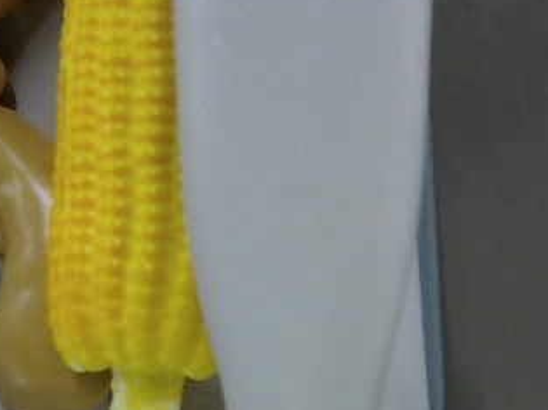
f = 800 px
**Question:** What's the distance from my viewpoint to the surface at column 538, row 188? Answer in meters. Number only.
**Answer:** 0.19

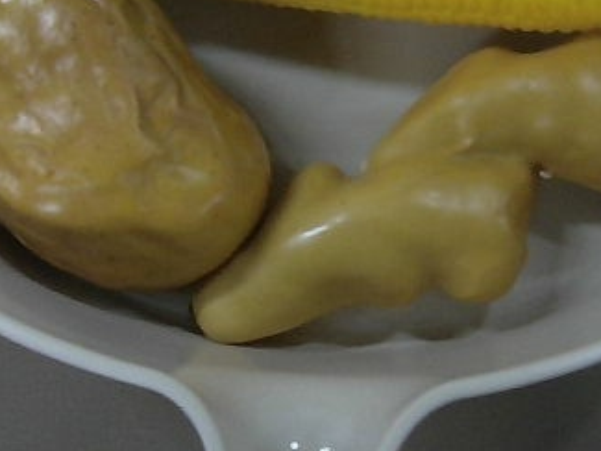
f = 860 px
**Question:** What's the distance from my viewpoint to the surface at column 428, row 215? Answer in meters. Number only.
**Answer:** 0.19

